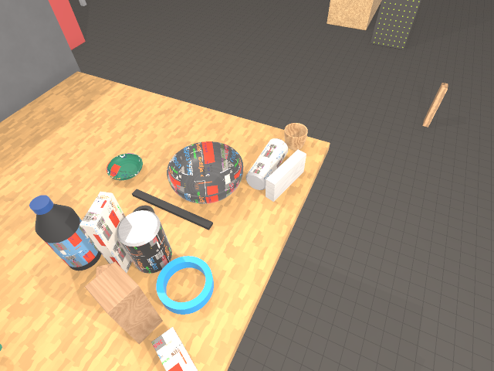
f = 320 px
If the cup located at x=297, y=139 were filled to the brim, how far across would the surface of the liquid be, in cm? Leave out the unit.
5.3
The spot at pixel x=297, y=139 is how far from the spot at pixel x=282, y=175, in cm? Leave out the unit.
14.6
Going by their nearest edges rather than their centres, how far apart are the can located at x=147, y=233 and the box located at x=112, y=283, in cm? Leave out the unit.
5.0
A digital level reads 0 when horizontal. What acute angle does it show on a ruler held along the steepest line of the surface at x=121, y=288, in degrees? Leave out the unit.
0
